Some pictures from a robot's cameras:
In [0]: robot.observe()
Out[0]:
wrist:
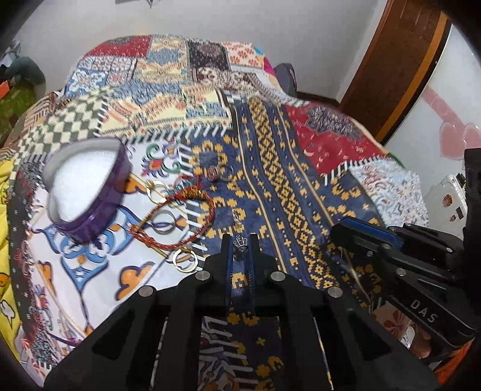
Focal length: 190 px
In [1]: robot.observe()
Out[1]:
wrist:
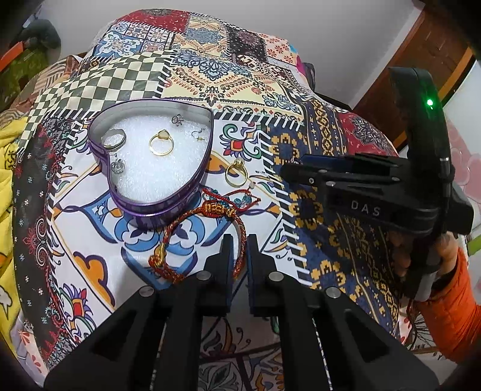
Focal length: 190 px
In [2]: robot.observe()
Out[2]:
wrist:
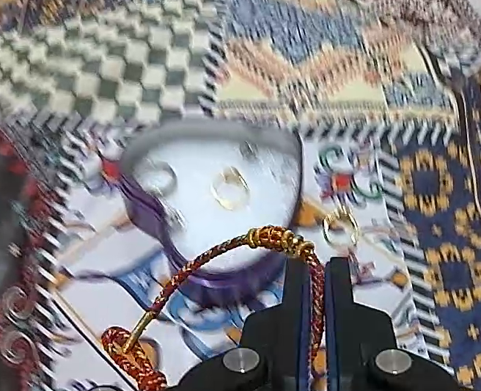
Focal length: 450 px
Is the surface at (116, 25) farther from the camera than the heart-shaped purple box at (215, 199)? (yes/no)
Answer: Yes.
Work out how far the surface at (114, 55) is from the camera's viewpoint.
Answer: Approximately 290 mm.
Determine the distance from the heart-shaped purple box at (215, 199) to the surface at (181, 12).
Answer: Approximately 180 mm.
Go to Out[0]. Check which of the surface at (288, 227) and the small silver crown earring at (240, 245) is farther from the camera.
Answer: The surface at (288, 227).
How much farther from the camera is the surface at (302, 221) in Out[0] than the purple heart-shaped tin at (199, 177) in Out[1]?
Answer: 71 mm.
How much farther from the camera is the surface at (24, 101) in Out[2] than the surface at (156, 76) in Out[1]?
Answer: 104 mm.
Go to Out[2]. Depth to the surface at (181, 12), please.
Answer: Approximately 335 mm.
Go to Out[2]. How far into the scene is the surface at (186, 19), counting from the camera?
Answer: Approximately 319 mm.
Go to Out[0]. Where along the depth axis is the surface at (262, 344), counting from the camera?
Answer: Approximately 98 mm.
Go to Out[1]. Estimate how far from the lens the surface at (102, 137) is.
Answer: Approximately 106 mm.
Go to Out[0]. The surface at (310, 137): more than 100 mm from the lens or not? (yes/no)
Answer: Yes.
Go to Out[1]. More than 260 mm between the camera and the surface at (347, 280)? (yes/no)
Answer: No.
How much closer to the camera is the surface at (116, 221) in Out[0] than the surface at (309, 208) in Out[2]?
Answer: 128 mm.
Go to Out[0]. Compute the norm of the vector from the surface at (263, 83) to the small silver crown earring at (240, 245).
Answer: Approximately 554 mm.
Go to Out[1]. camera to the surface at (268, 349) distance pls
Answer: Approximately 81 mm.
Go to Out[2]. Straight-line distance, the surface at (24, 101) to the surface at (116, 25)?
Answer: Approximately 97 mm.
